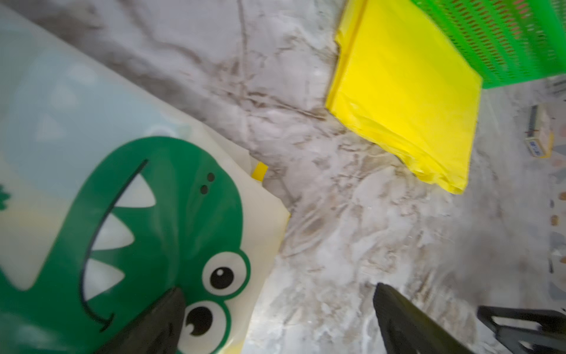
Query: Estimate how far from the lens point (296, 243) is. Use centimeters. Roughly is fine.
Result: approximately 17 centimeters
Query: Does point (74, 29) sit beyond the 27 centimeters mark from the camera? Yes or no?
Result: no
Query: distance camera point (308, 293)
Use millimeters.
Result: approximately 176 millimeters
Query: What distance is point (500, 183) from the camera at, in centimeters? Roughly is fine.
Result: approximately 35 centimeters
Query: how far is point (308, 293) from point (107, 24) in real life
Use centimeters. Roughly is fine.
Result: approximately 23 centimeters
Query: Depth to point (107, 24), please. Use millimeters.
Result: approximately 121 millimeters
